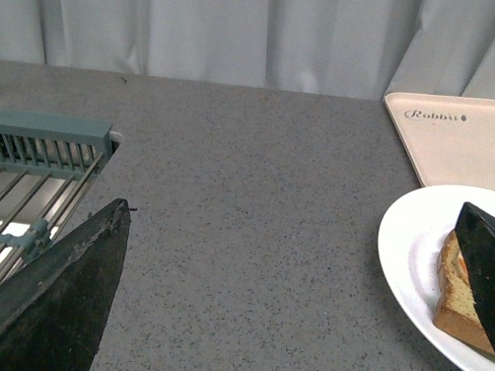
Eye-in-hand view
| plate (x, y) | (x=411, y=235) |
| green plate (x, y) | not in this picture |
